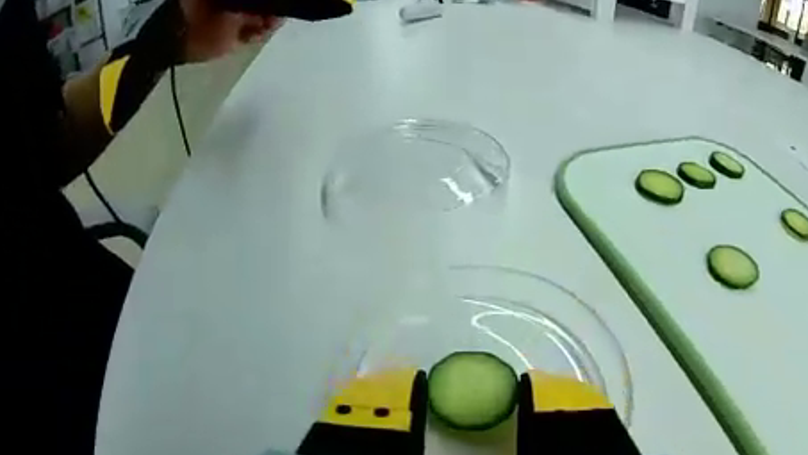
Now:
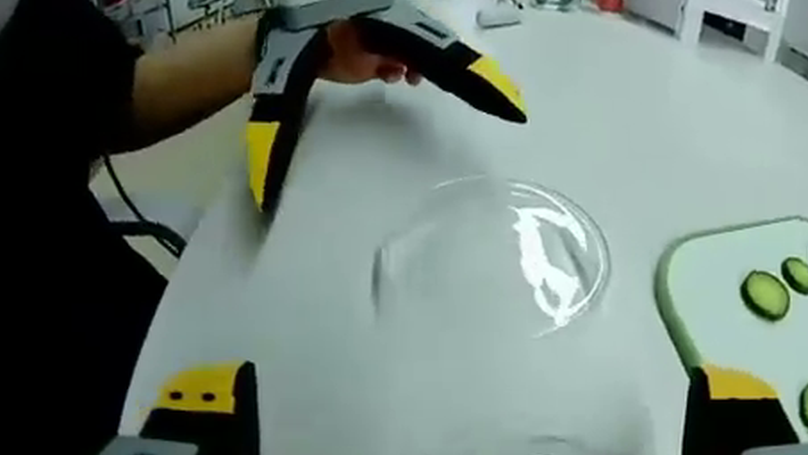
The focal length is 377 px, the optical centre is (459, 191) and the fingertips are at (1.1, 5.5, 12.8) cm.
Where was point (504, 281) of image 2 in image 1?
[422, 183]
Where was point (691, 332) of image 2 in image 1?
[587, 212]
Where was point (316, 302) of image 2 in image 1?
[277, 218]
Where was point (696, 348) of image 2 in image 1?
[594, 222]
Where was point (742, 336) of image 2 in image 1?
[637, 214]
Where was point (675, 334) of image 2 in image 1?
[573, 214]
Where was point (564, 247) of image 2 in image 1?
[470, 158]
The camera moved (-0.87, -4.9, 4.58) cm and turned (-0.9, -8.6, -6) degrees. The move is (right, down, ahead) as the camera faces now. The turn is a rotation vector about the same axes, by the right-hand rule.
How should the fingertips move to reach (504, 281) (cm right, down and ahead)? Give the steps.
Match in image 1: (422, 183)
Lens distortion: small
Corrected for the turn = (422, 183) rotated by (0.9, 8.6, 6) degrees = (480, 176)
Parallax in y = 176 - 281 = -105 px
Pixels from centre = 176 - 191 = -15 px
Depth = (focal length * move down - pixels from centre * move ahead) / parallax = (377 * (-4.9) - (-15) * 4.58) / (-105) = (-1847.3 - (-68.7)) / (-105) = -1778.6 / (-105) = 16.9 cm
Right of the camera ≈ 2.1 cm
Down from the camera ≈ 4.2 cm
Offset = (right, down, depth) - fingertips = (2.1, 4.2, 16.9) - (1.1, 5.5, 12.8) = (1.0, -1.3, 4.1) cm
Is that point where the fingertips would close? no
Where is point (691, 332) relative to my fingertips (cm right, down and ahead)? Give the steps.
Match in image 1: (587, 212)
Lens distortion: too large to triangulate
Estimated depth ≈ 13.9 cm
Right of the camera ≈ 10.5 cm
Down from the camera ≈ 6.4 cm
Offset = (right, down, depth) - fingertips = (10.5, 6.4, 13.9) - (1.1, 5.5, 12.8) = (9.4, 0.9, 1.1) cm
Is that point where the fingertips would close? no
